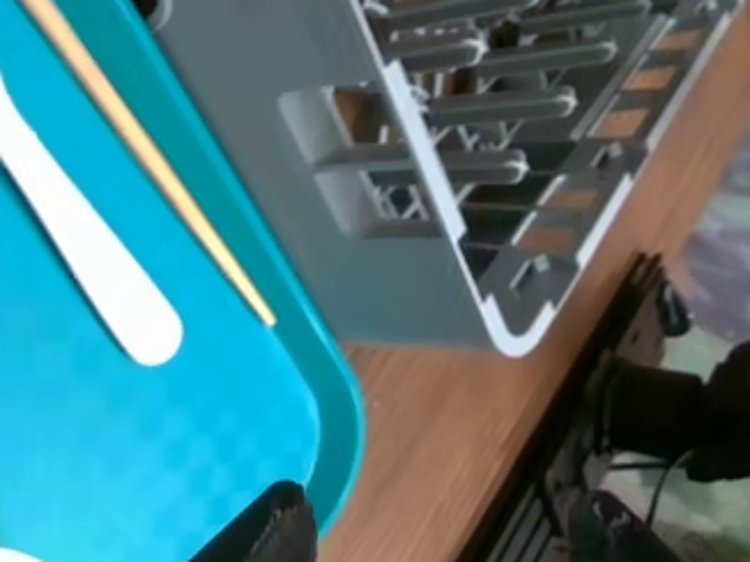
[INFO] fingers to the chopstick at (x=111, y=109) forward along the approach axis: 183 millimetres
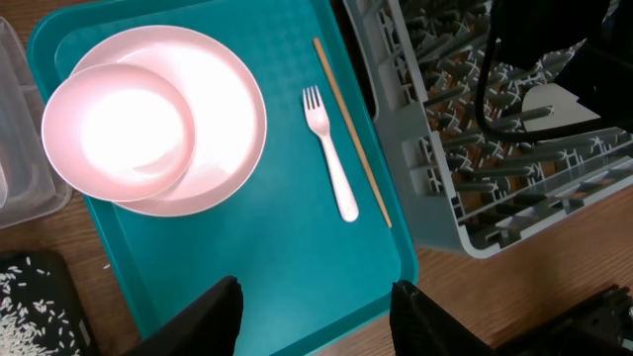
[INFO] fingers to the bowl at (x=120, y=127) forward along the approach axis: 228 millimetres
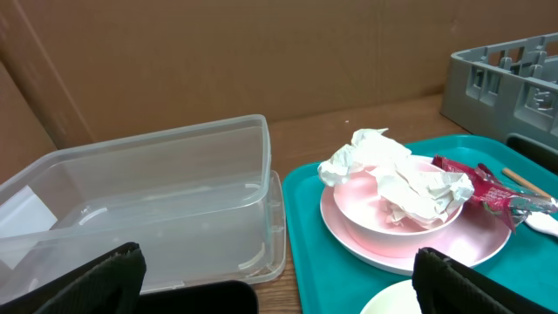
[INFO] fingers to the bowl at (x=390, y=240) forward along the approach axis: 114 millimetres
